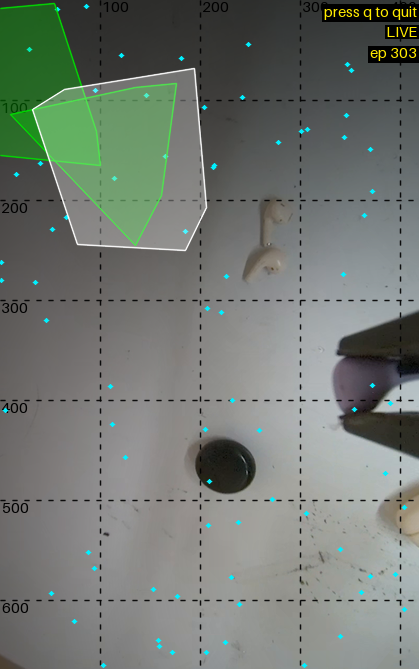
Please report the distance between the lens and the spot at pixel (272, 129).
roughly 28.7 cm

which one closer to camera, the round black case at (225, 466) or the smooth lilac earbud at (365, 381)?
the smooth lilac earbud

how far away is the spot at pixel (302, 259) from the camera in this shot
roughly 28.9 cm

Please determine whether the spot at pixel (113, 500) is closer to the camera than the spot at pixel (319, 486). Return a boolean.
false

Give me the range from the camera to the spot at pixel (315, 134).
roughly 28.2 cm

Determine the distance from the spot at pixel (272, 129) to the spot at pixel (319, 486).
roughly 27.9 cm

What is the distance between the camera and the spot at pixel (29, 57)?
roughly 32.4 cm

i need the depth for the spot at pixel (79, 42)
roughly 31.4 cm

